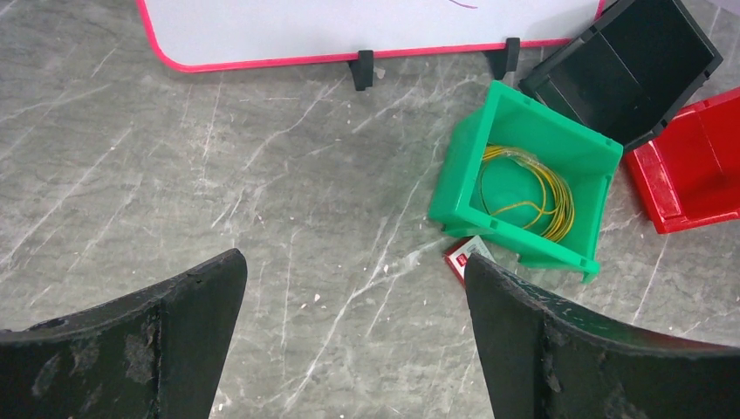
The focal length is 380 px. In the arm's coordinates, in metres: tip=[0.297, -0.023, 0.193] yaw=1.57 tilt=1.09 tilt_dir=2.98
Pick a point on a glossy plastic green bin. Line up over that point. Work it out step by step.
Glossy plastic green bin: pixel (515, 122)
Spot straight below the gripper: (301, 267)
Gap right in the image ~ 0.179 m
Gap up in the image ~ 0.130 m
Image right, in the arm's axes = (cos(yaw), sin(yaw)) = (cos(1.57), sin(1.57)) = (0.001, 1.000)
Image up, in the arm's axes = (-sin(yaw), cos(yaw)) = (-1.000, 0.001)
Move = gap right * image right + gap up * image up = 0.179 * (0.001, 1.000) + 0.130 * (-1.000, 0.001) = (-0.130, 0.179) m
Target = tip + move = (0.297, -0.023) + (-0.130, 0.179) = (0.167, 0.156) m
Length of the move = sqrt((-0.130)**2 + 0.179**2) = 0.221 m
Already lined up (within 0.02 m)? 0.221 >= 0.02, so no
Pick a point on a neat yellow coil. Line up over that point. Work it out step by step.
Neat yellow coil: pixel (564, 209)
Spot straight below the gripper: (301, 267)
Gap right in the image ~ 0.261 m
Gap up in the image ~ 0.061 m
Image right, in the arm's axes = (cos(yaw), sin(yaw)) = (cos(1.57), sin(1.57)) = (0.001, 1.000)
Image up, in the arm's axes = (-sin(yaw), cos(yaw)) = (-1.000, 0.001)
Move = gap right * image right + gap up * image up = 0.261 * (0.001, 1.000) + 0.061 * (-1.000, 0.001) = (-0.061, 0.261) m
Target = tip + move = (0.297, -0.023) + (-0.061, 0.261) = (0.236, 0.238) m
Length of the move = sqrt((-0.061)**2 + 0.261**2) = 0.268 m
Already lined up (within 0.02 m)? 0.268 >= 0.02, so no
